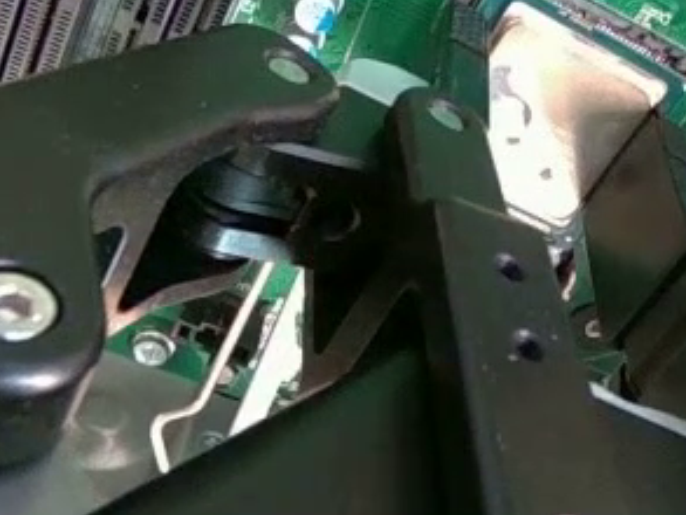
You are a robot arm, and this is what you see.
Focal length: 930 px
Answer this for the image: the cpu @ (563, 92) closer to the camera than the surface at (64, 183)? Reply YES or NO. NO
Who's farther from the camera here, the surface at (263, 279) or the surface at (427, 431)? The surface at (263, 279)
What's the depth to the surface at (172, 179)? Approx. 9.5 cm
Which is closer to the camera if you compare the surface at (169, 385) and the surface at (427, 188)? The surface at (427, 188)
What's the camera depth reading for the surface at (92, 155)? Approx. 8.5 cm
